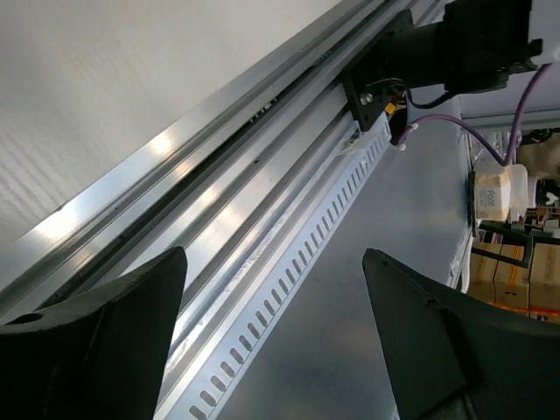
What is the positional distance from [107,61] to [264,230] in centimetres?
15.0

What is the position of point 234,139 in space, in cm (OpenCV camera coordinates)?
(-3.5, -5.4, 25.2)

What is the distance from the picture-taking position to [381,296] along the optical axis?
0.422ft

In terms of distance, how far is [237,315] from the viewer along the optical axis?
24.6 centimetres

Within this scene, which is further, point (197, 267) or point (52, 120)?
point (197, 267)

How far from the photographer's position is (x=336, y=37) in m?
0.36

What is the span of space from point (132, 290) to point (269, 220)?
0.18 meters

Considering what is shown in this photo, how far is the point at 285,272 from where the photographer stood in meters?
0.28

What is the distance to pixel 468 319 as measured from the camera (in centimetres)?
7.4

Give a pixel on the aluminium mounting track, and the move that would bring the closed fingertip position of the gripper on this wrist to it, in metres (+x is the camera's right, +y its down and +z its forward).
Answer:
(220, 220), offset (-0.039, -0.015, 0.082)

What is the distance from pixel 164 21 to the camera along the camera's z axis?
192 millimetres

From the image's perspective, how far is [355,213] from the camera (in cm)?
37.2

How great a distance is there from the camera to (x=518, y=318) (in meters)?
0.07

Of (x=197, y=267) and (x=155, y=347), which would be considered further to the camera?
(x=197, y=267)

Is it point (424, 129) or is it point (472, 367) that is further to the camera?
point (424, 129)

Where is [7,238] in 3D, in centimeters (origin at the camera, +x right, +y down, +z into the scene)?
(-11.7, 1.1, 14.4)

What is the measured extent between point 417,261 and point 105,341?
524 millimetres

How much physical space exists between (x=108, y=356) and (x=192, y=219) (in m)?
0.14
